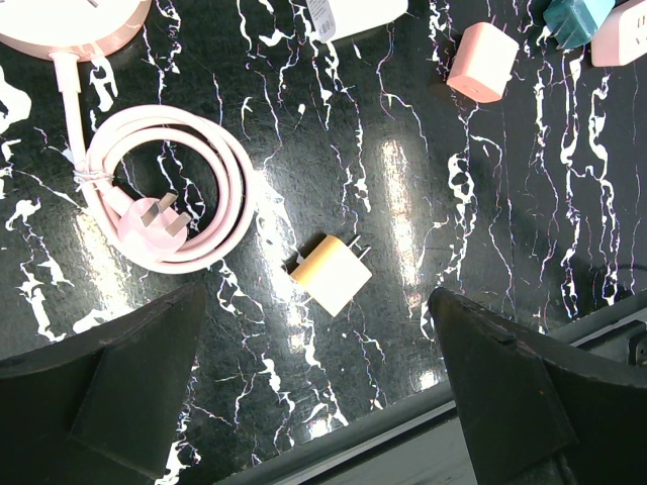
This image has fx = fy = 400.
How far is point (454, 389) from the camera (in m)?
0.13
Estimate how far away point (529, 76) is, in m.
0.34
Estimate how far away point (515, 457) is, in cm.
8.9
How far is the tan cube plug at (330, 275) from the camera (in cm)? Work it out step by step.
True size ≈ 4.2 cm
Opposite edges: (311, 296), (353, 252)
Size in pixels = sqrt((353 - 311)^2 + (296 - 252)^2) = 61 px
Depth = focal length * true size / size in pixels = 400 * 4.2 / 61 = 27.5 cm
